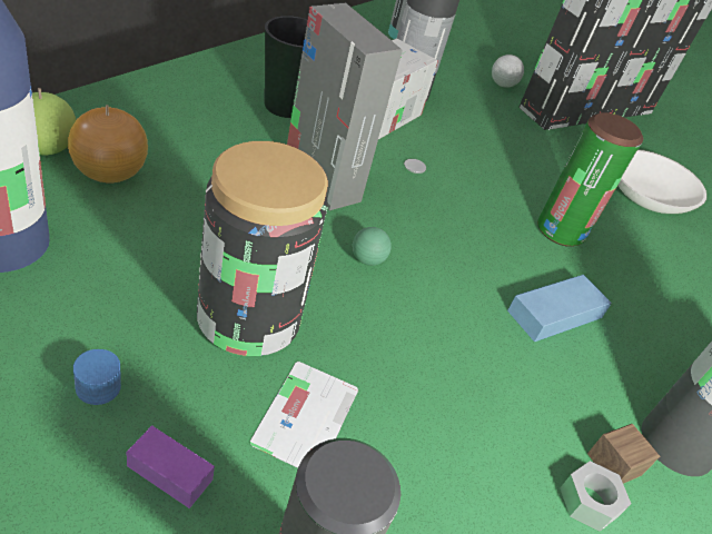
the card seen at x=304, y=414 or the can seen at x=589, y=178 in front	the card
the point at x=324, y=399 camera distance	54cm
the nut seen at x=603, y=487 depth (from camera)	52cm
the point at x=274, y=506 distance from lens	47cm
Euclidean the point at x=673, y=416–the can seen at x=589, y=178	24cm
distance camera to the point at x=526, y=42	110cm
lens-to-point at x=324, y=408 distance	53cm
